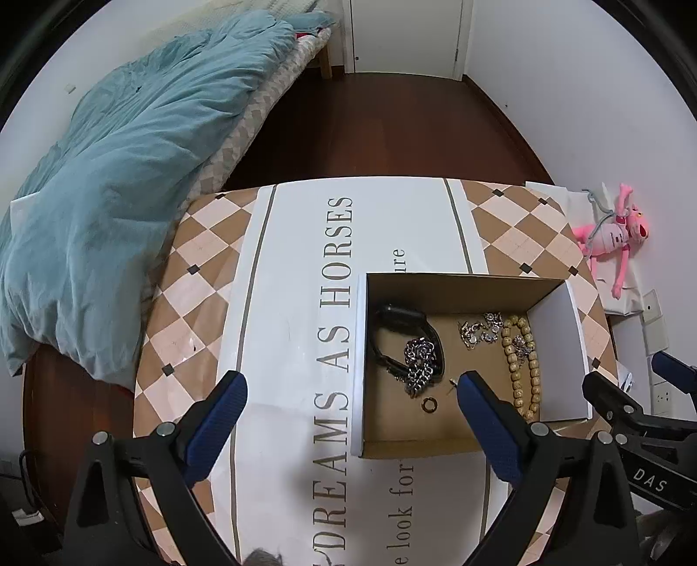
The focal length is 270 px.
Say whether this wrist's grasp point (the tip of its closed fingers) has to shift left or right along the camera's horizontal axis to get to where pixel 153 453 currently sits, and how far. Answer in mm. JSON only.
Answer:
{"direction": "left", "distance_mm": 56}

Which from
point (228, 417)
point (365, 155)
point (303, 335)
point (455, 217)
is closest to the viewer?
point (228, 417)

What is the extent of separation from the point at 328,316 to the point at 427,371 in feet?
0.328

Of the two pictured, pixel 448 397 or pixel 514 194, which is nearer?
pixel 448 397

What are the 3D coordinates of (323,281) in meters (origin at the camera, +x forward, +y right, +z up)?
(0.257, -0.026, 0.014)

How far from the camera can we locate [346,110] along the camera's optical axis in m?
1.208

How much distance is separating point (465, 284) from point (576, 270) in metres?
0.213

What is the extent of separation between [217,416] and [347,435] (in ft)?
0.468

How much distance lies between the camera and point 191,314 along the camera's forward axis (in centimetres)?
24.8

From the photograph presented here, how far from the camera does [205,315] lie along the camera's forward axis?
24.7cm

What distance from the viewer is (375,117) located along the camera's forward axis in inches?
45.64

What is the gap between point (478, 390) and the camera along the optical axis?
90mm

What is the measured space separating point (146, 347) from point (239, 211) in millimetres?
201

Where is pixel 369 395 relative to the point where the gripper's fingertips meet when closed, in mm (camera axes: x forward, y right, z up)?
(78, 16, -47)

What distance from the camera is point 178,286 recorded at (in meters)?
0.264

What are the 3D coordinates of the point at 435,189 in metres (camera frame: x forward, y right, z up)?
(0.306, 0.108, 0.134)

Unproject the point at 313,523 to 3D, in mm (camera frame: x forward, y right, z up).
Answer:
(161, -30, -190)

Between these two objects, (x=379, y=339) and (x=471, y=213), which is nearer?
(x=379, y=339)

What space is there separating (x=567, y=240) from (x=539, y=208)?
0.202 feet

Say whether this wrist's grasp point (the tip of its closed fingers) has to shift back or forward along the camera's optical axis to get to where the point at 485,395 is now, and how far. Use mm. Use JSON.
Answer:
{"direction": "back", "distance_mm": 44}

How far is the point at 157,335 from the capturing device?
0.782 ft

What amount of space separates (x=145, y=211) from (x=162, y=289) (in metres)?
0.100

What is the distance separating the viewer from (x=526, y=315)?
225 millimetres

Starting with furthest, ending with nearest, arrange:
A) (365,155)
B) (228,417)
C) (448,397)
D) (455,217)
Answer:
(365,155) > (455,217) > (448,397) > (228,417)

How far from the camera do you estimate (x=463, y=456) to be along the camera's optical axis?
18.1 centimetres

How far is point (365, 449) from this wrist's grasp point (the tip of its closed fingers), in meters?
0.071

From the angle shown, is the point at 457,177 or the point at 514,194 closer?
the point at 514,194
